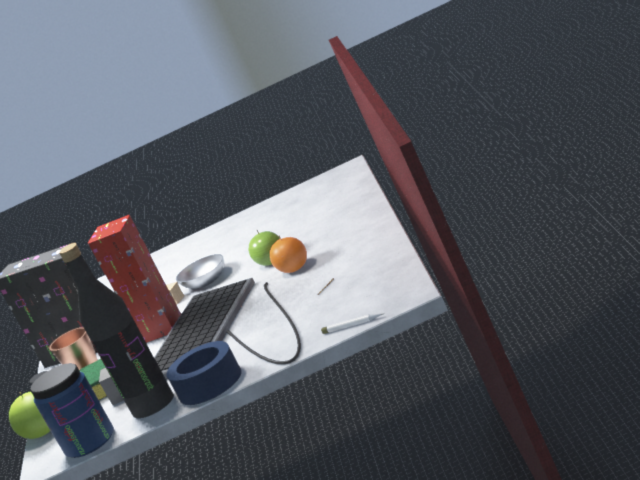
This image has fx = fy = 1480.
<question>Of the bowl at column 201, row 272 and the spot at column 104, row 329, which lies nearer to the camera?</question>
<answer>The spot at column 104, row 329.</answer>
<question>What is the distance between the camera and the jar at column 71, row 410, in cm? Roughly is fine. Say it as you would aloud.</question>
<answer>Two hundred thirty-two centimetres.</answer>
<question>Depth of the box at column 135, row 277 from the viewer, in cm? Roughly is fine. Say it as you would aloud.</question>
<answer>Two hundred sixty-three centimetres.</answer>
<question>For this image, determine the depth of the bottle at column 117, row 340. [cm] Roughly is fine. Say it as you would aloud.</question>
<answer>Two hundred thirty-four centimetres.</answer>
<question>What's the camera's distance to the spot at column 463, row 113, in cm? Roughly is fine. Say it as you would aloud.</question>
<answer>Five hundred thirty-three centimetres.</answer>
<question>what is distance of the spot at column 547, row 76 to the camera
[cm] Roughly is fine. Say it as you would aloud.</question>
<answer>Five hundred twenty-nine centimetres.</answer>
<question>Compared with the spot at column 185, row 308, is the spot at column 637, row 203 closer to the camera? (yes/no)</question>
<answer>No.</answer>
